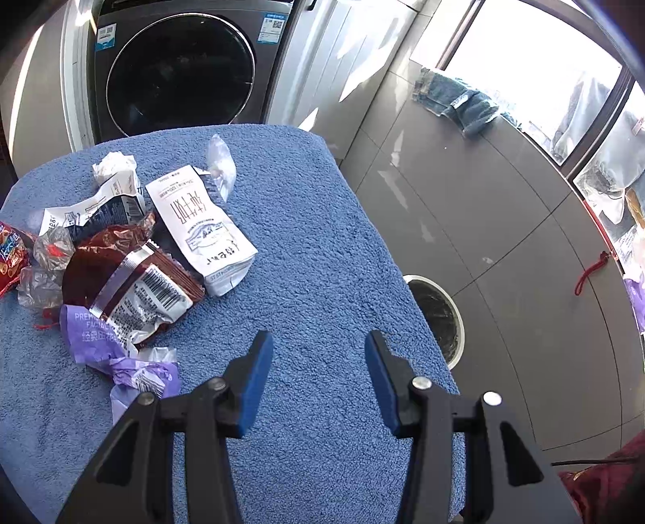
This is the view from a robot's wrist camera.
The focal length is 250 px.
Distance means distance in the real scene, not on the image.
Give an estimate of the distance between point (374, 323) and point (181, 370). approximately 6.9 inches
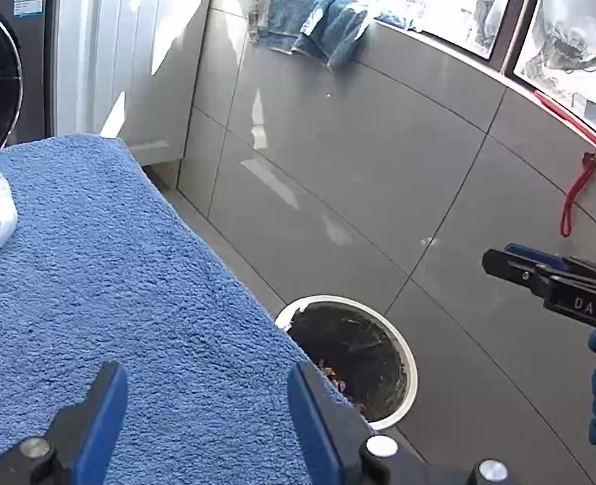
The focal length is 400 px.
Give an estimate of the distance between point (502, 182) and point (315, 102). approximately 16.0 inches
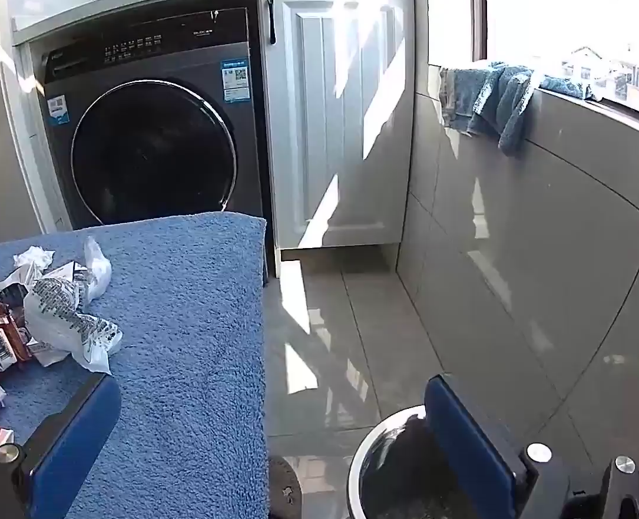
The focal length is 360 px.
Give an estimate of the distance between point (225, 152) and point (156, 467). approximately 31.9 inches
